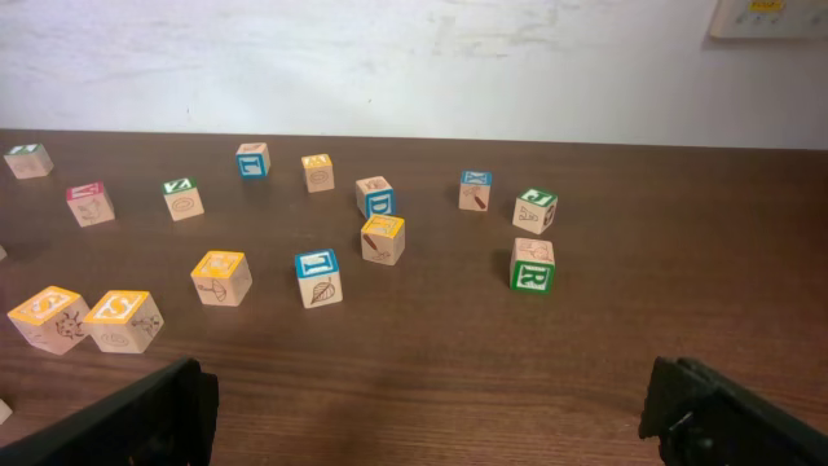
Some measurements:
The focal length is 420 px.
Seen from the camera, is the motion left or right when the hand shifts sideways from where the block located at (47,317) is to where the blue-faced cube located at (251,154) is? right
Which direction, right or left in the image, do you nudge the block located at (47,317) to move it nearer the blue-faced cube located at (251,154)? right
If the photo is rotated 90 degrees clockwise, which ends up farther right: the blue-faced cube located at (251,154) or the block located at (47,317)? the blue-faced cube
